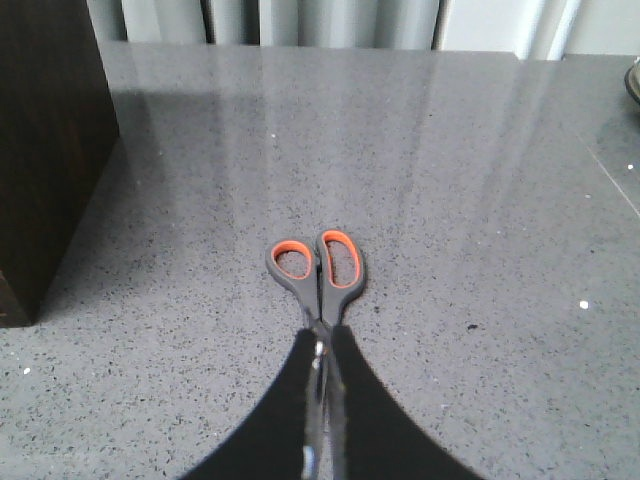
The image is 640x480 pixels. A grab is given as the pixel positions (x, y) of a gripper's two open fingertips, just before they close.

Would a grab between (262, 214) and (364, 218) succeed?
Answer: No

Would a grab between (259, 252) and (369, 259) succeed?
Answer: Yes

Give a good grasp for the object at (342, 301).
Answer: [[256, 269], [371, 278]]

